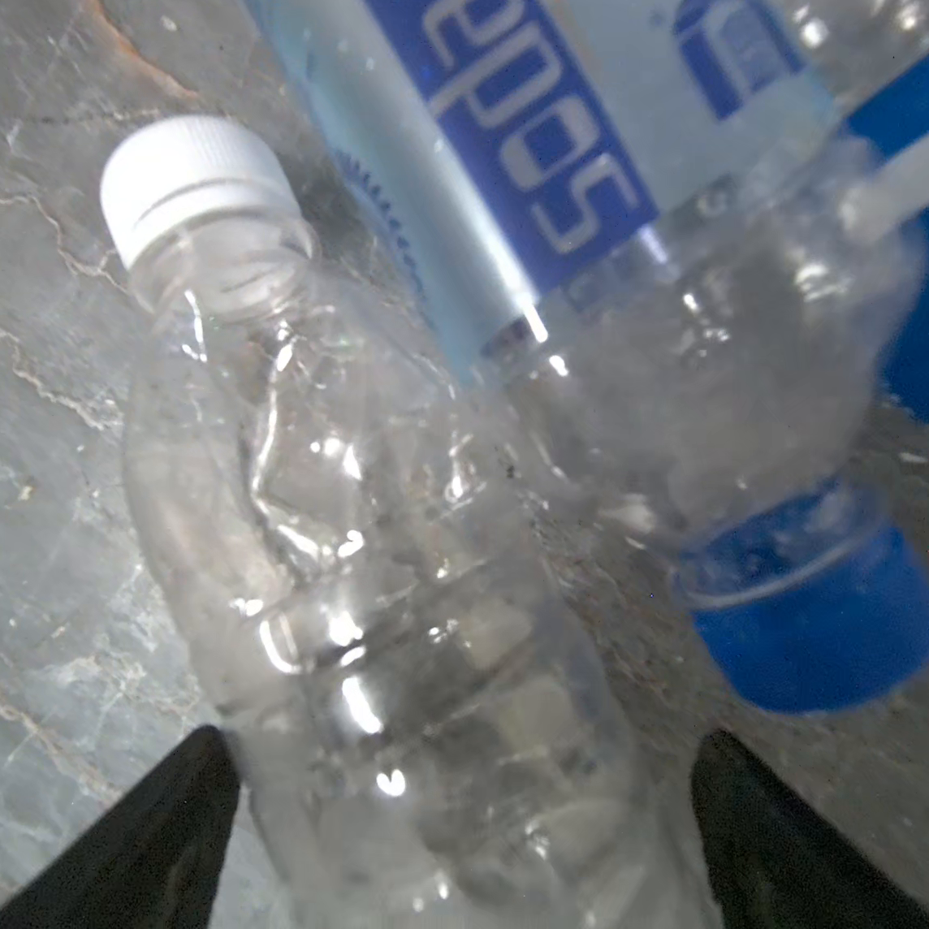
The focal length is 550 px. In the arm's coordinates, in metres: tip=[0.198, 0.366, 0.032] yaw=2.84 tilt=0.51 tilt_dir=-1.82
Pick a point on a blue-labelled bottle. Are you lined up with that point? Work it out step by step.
Blue-labelled bottle: at (576, 118)
Going straight down, the gripper lands at: (461, 699)
Error right in the picture ≈ 0.014 m
Error up in the picture ≈ 0.083 m
Picture right, in the arm's axes = (cos(yaw), sin(yaw)) = (cos(2.84), sin(2.84)) = (-0.955, 0.297)
Picture up, in the arm's axes = (-sin(yaw), cos(yaw)) = (-0.297, -0.955)
Move = error right · picture right + error up · picture up = 0.014 · (-0.955, 0.297) + 0.083 · (-0.297, -0.955) = (-0.038, -0.075) m
Target = tip + move = (0.198, 0.366) + (-0.038, -0.075) = (0.160, 0.291) m
Distance to move = √((-0.038)² + (-0.075)²) = 0.084 m
Lined up (within 0.02 m)? 0.084 ≥ 0.02, so no
